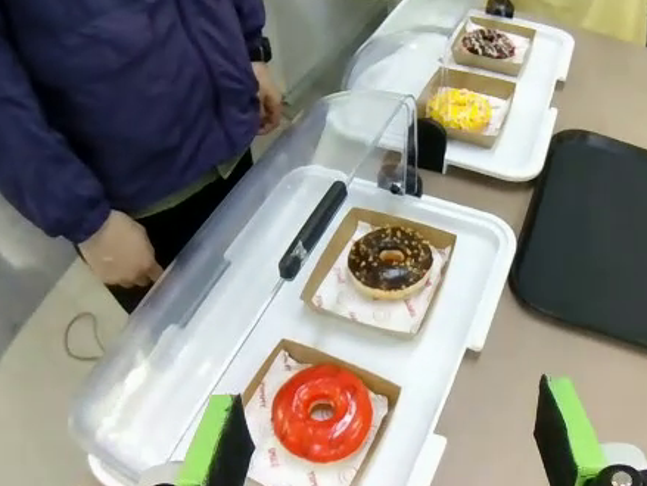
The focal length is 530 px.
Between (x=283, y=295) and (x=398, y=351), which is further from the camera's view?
(x=283, y=295)

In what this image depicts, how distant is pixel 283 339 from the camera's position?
0.519 meters

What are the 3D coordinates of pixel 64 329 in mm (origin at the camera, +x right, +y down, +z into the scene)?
(-880, 291, 1651)

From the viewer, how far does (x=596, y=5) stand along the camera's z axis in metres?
1.459

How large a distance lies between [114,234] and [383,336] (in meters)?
0.378

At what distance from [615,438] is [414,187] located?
1.172ft

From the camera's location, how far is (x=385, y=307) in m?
0.563

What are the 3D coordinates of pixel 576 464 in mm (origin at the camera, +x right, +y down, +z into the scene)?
(52, 47, 96)

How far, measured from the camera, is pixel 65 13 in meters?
0.501

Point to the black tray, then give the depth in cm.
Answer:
(618,239), 60.3 cm

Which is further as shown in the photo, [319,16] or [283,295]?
[319,16]

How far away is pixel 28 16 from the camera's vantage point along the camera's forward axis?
19.31 inches

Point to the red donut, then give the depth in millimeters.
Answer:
(322, 411), 470 millimeters

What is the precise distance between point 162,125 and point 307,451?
433 millimetres

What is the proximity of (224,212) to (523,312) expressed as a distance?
349 mm

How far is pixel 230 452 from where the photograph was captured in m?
0.120

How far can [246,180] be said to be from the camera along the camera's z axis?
62.1 centimetres

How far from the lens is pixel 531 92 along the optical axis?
79.9cm

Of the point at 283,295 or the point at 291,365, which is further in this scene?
the point at 283,295
